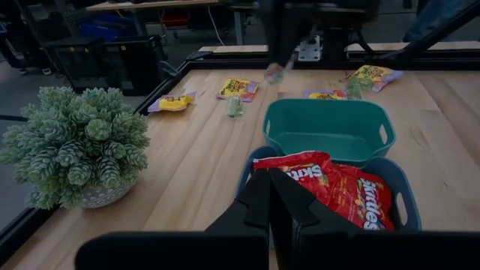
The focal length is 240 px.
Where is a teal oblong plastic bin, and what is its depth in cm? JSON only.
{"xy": [334, 127], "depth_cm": 36.2}
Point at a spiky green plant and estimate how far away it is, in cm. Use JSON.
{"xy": [73, 151], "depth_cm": 23.3}
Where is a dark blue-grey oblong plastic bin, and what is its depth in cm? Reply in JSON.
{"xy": [380, 166], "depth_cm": 25.2}
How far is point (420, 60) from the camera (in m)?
0.516
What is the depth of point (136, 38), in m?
2.203
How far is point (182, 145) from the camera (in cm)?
39.6
